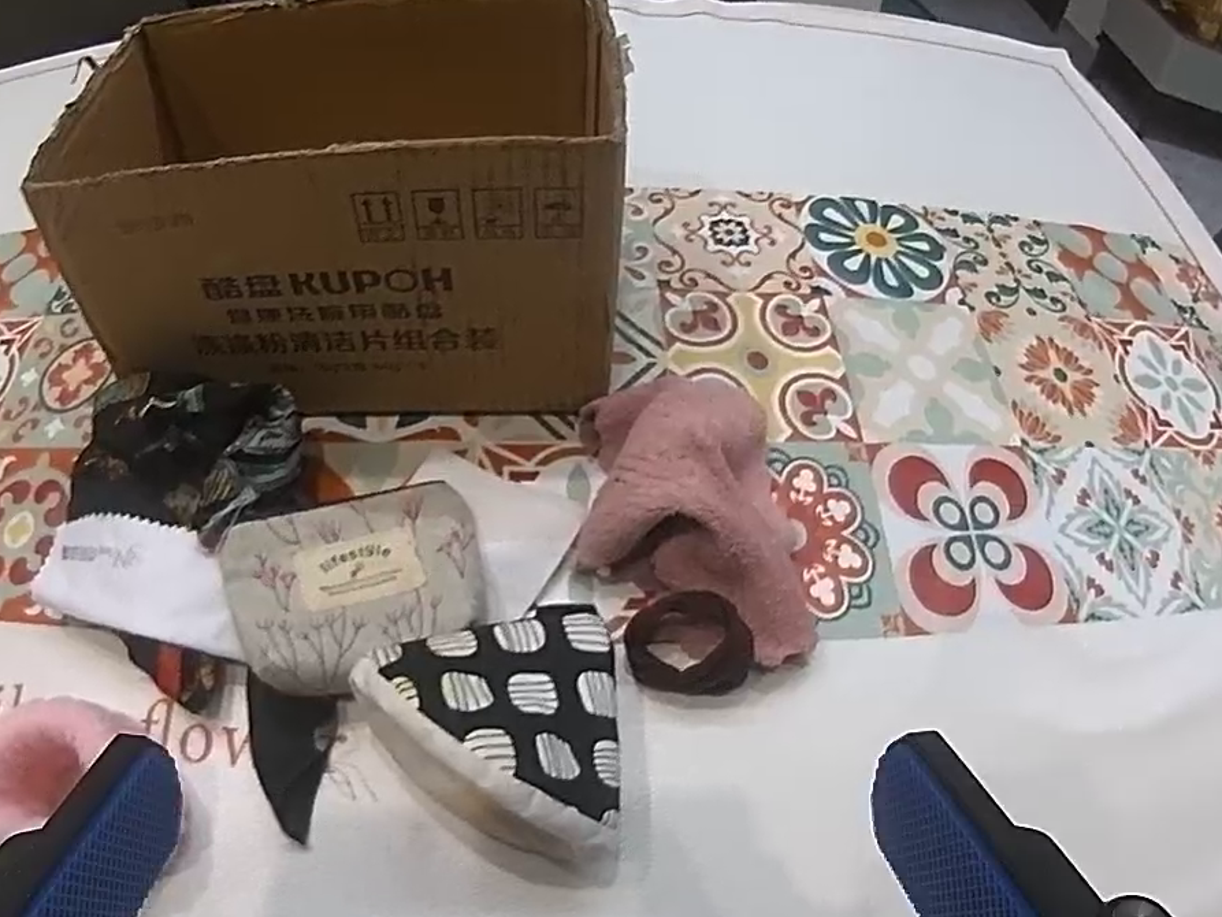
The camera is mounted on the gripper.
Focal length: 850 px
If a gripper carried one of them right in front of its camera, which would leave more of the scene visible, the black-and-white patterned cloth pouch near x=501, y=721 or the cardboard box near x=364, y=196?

the black-and-white patterned cloth pouch

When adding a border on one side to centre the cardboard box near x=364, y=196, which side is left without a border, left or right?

right

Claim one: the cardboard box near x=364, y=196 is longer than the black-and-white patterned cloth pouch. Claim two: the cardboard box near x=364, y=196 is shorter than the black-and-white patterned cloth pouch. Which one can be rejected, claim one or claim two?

claim two

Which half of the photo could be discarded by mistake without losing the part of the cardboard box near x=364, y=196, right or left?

right

